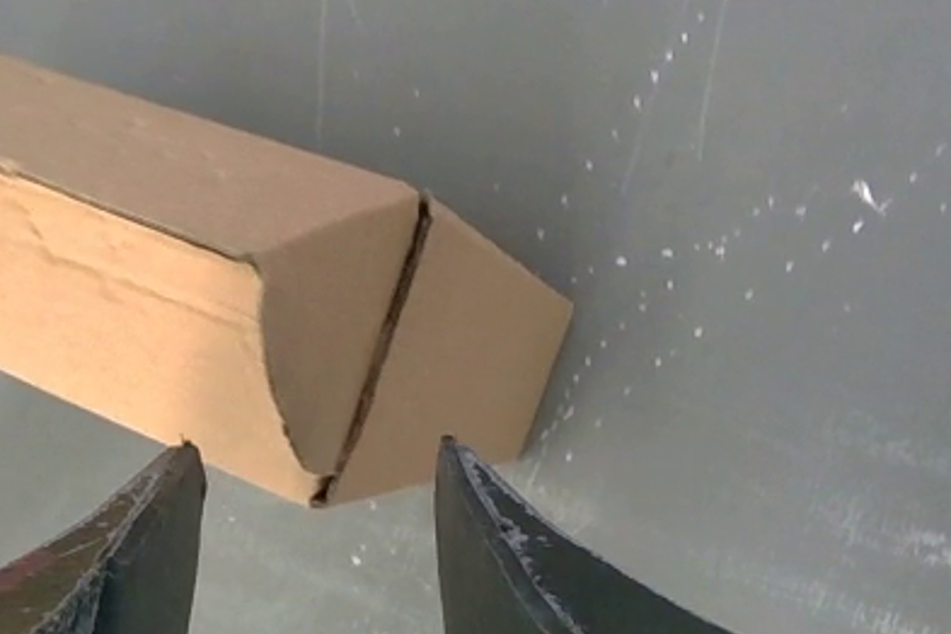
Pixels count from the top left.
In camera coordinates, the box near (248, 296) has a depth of 169 mm.
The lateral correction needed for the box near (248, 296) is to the left.
